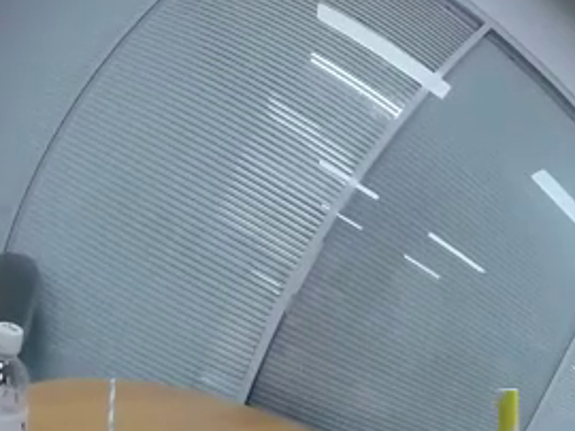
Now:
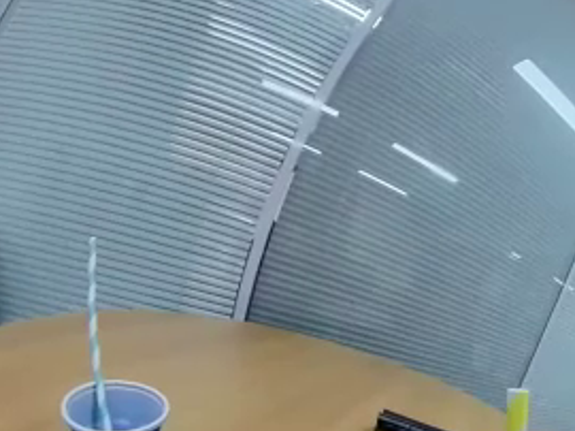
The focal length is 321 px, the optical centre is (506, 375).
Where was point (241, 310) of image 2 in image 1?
[246, 389]
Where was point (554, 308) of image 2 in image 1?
[536, 412]
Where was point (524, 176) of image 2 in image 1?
[510, 291]
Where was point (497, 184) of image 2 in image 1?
[483, 299]
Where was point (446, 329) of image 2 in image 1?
[425, 426]
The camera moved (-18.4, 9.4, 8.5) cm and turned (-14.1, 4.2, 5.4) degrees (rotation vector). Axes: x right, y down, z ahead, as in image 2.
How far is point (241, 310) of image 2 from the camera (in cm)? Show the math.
Same point in image 1: (246, 389)
Lens distortion: too large to triangulate
Depth ≈ 71.6 cm
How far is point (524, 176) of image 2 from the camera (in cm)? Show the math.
Same point in image 1: (510, 291)
Lens distortion: too large to triangulate
Depth ≈ 106.0 cm
